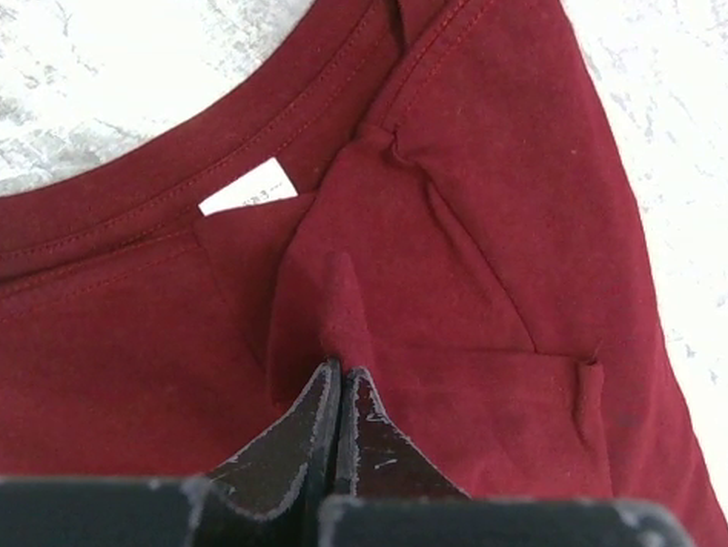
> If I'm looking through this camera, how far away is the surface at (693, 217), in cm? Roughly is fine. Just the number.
29
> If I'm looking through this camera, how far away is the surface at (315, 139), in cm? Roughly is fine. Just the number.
21
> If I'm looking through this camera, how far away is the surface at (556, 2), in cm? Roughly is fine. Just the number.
22
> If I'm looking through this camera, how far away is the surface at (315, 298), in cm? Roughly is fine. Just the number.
21
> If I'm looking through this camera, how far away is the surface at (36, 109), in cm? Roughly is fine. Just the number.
18
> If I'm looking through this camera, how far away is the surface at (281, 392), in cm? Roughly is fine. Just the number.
22
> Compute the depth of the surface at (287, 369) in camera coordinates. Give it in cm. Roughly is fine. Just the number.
21
